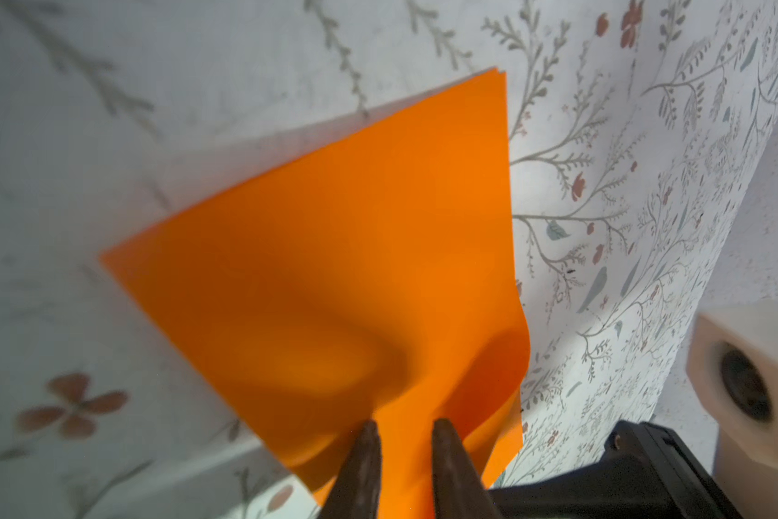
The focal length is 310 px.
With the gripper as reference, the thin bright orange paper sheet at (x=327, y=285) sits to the left.
